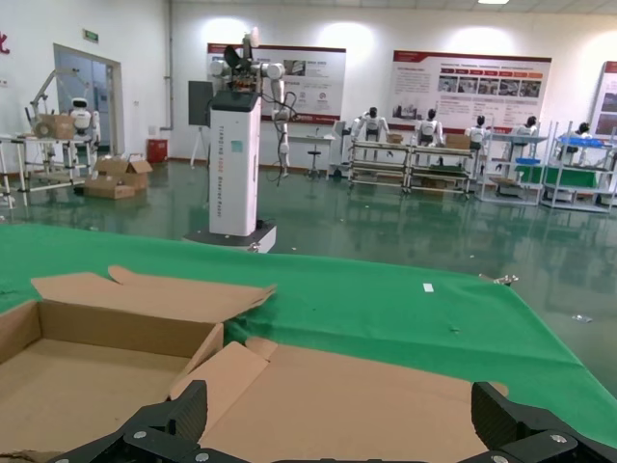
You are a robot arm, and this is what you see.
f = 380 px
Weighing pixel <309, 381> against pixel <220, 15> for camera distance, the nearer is pixel <309, 381>.
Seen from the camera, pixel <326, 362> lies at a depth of 47 centimetres.
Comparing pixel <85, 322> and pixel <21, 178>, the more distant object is pixel <21, 178>.
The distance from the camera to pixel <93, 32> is 557 centimetres.
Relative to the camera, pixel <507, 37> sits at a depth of 594 centimetres.
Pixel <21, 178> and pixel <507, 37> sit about 718 centimetres from each other.
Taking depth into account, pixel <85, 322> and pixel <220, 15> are 722 centimetres apart.
